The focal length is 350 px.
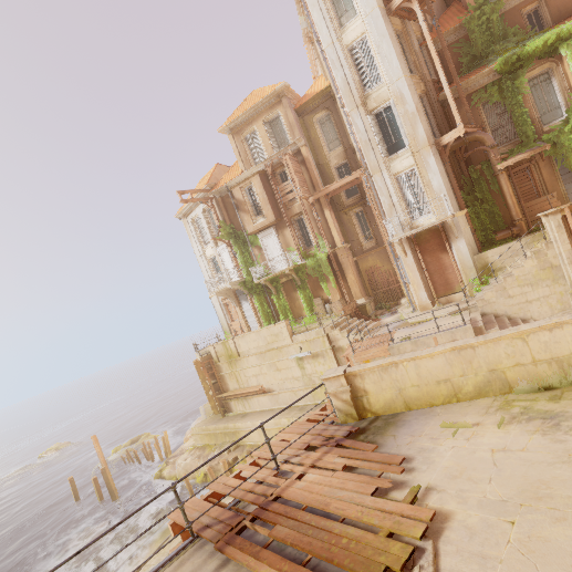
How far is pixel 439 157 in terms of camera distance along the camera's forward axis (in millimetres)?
19700

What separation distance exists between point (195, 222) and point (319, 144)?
13.4 meters

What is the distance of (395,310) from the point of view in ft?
84.1

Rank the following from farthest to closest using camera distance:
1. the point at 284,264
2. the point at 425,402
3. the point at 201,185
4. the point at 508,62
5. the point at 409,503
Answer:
1. the point at 201,185
2. the point at 284,264
3. the point at 508,62
4. the point at 425,402
5. the point at 409,503

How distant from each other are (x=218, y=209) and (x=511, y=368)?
1055 inches

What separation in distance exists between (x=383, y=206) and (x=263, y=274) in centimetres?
1044

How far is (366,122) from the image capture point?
820 inches

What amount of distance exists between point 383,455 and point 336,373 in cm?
225

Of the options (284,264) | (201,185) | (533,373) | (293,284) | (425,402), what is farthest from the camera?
(201,185)

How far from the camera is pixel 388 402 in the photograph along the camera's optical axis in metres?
7.65

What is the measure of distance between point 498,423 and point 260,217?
24.8 metres

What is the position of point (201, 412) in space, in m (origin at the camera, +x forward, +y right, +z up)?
(33.62, -8.19, -12.30)

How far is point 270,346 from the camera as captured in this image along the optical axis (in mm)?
24114

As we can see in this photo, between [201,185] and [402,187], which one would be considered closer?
[402,187]

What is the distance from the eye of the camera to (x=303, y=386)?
22745 millimetres

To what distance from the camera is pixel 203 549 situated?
5.30 meters

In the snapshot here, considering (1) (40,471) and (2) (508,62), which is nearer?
(2) (508,62)

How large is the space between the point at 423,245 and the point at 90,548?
27.5m

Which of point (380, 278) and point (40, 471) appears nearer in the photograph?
point (380, 278)

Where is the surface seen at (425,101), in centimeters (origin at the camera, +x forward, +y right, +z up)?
(2131, 805, 1063)

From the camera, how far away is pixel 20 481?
47467mm

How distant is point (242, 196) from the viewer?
2883cm

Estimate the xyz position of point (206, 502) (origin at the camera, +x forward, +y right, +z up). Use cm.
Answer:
(648, -152, -413)
